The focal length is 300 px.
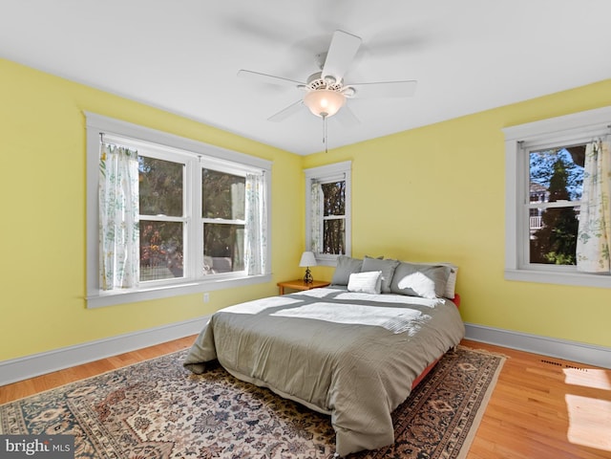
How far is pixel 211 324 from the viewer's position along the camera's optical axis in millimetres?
2529

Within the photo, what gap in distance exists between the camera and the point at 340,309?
2.58 metres

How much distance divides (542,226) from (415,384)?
220 cm

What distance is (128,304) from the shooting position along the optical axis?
298 centimetres

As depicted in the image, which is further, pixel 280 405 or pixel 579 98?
pixel 579 98

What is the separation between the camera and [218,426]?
181cm

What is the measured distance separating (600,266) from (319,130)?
10.2 ft

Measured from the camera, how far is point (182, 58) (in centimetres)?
227

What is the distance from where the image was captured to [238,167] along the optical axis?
4.07 metres

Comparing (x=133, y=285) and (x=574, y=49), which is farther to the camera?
(x=133, y=285)

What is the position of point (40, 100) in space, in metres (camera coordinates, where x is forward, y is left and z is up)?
(2.47, 2.22, 1.08)

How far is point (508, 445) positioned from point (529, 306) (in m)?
1.77

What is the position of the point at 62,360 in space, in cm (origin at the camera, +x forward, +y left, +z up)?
(257, 211, -113)

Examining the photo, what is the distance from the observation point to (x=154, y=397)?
6.98 feet

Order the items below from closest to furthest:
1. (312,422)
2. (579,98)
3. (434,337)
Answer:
(312,422), (434,337), (579,98)

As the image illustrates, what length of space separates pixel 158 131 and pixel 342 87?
6.91ft

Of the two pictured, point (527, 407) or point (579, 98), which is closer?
point (527, 407)

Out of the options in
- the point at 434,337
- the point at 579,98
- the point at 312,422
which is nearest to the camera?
the point at 312,422

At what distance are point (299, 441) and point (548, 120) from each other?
3.45 metres

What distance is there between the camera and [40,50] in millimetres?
2193

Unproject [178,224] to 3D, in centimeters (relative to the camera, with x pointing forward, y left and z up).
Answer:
(352, 152, 6)

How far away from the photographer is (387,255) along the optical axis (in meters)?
3.97

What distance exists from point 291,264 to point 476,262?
103 inches
